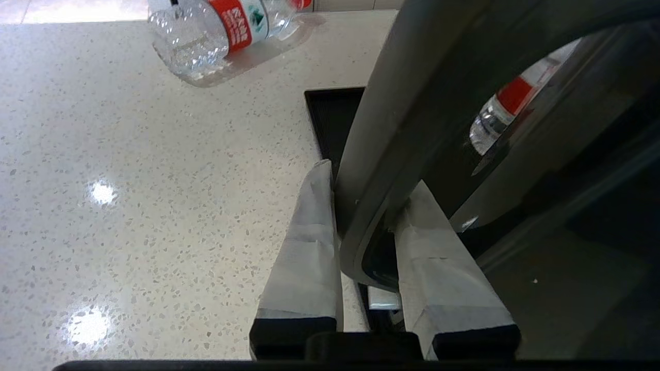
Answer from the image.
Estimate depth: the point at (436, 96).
7.5 cm
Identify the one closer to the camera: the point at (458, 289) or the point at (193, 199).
the point at (458, 289)
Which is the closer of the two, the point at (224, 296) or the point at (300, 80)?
the point at (224, 296)
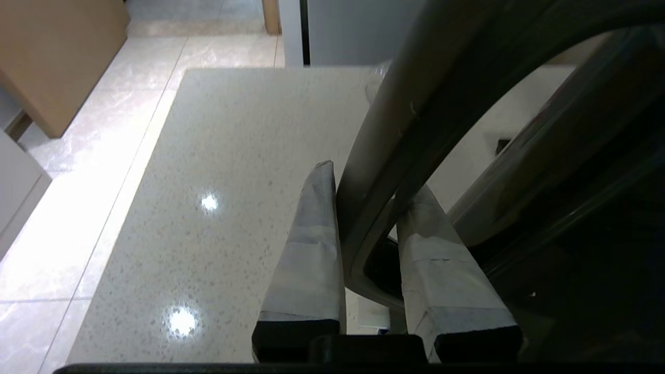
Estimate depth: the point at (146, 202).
36.6 cm
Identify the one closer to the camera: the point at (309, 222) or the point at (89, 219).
the point at (309, 222)
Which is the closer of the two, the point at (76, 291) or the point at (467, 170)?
the point at (467, 170)
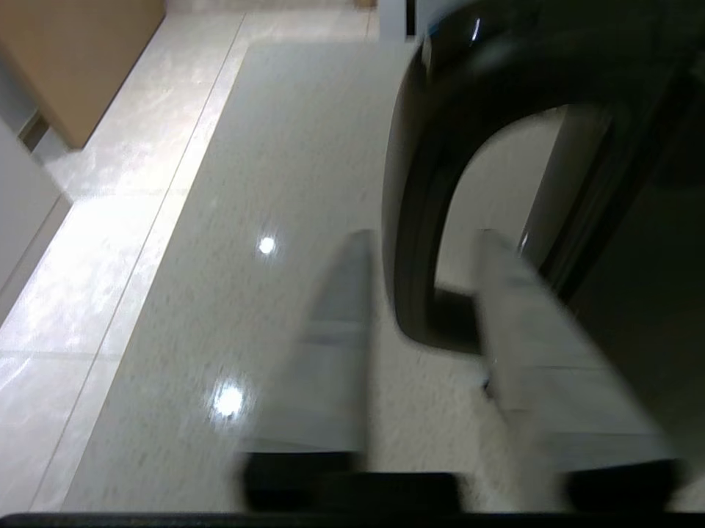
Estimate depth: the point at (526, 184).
39.1 cm
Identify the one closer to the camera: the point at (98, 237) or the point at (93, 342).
the point at (93, 342)
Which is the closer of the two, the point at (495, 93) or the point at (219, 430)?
the point at (495, 93)
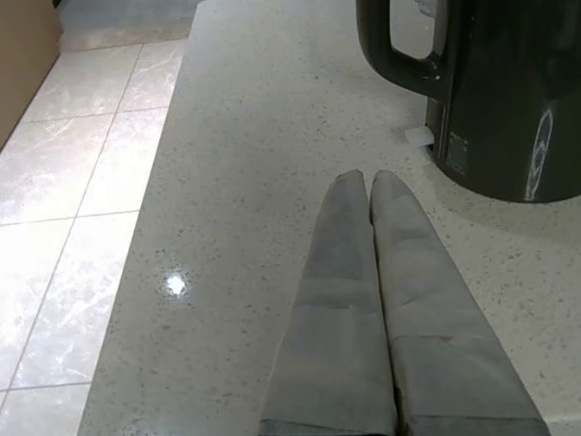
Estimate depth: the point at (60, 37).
308.8 cm
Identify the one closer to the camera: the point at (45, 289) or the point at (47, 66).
the point at (45, 289)
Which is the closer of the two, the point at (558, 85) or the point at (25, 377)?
the point at (558, 85)
